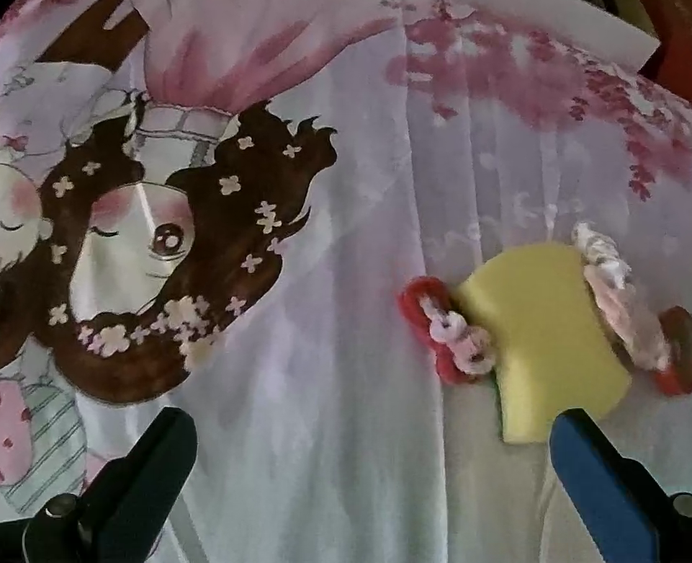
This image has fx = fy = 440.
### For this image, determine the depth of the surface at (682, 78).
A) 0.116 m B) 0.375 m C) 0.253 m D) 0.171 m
B) 0.375 m

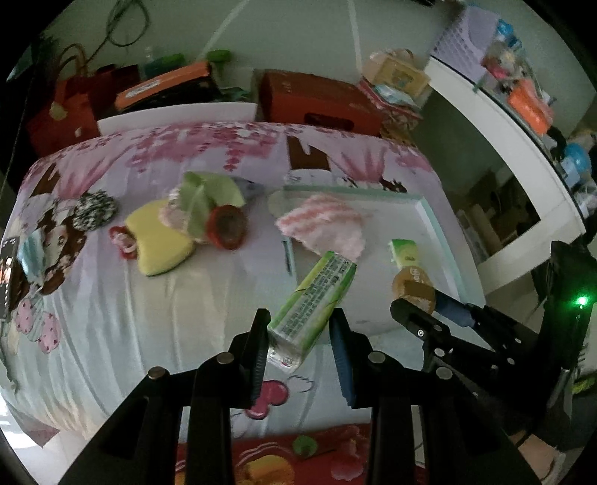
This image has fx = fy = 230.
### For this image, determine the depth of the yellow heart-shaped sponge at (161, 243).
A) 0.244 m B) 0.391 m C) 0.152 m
A) 0.244 m

